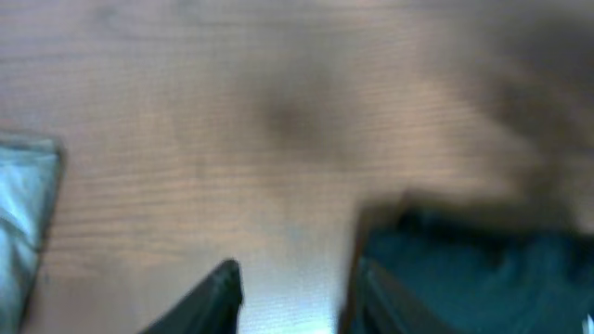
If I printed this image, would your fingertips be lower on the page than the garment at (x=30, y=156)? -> Yes.
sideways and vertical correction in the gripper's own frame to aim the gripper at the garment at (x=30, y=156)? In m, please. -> It's 0.234 m left and 0.033 m down in the gripper's frame.
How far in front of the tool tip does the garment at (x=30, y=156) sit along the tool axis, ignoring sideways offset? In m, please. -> About 0.166 m, forward only.
